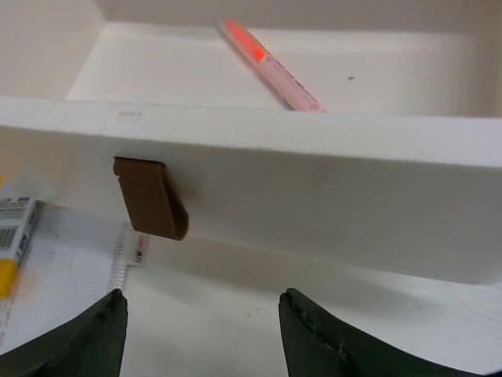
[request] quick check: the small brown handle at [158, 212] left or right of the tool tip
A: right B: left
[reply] B
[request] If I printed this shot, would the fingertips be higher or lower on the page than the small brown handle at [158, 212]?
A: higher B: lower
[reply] B
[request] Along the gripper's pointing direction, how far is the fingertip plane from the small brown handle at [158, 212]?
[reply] 20 mm.
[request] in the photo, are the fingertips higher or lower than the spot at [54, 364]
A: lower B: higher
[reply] B
